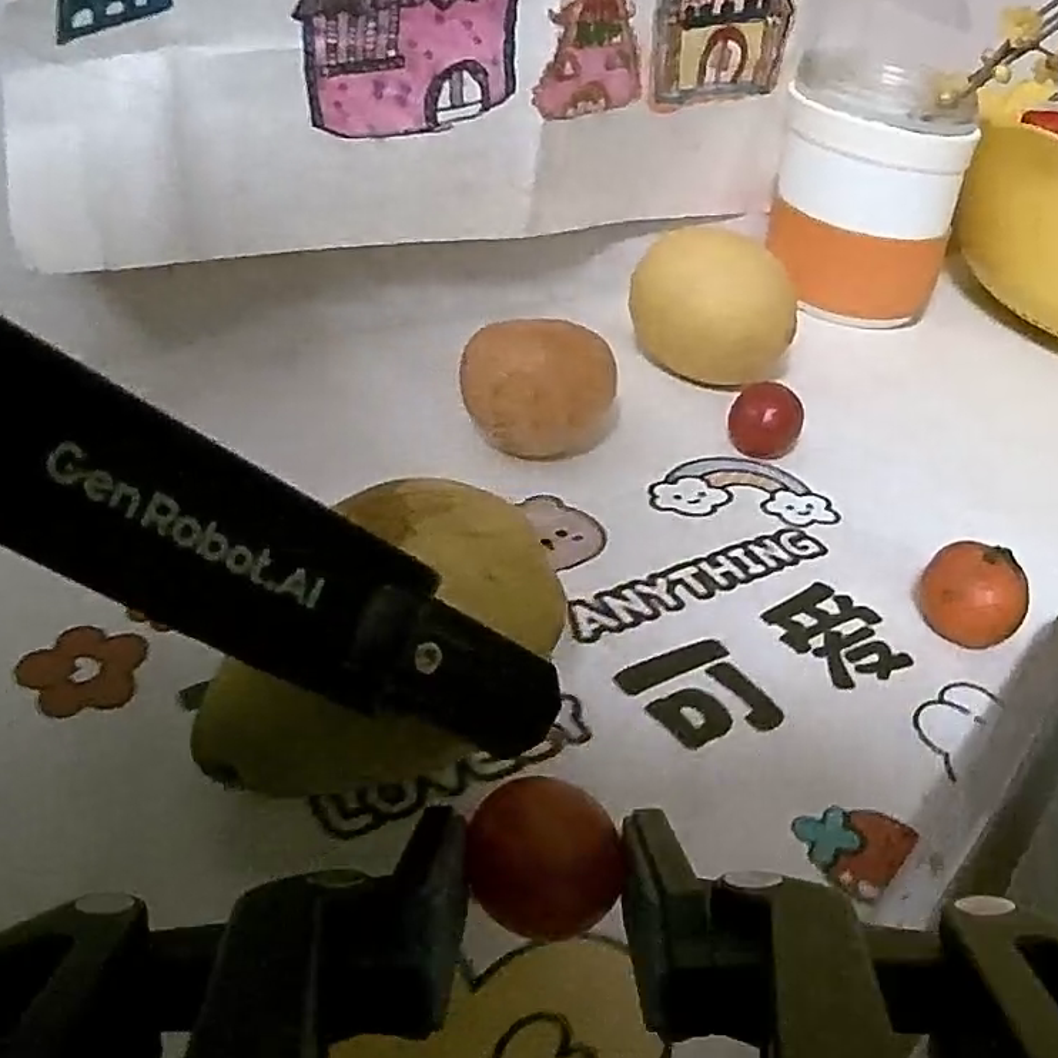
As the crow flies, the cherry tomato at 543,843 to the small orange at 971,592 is 17.7 centimetres.
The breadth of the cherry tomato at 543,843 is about 2.1 centimetres.
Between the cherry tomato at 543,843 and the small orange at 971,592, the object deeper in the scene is the small orange.
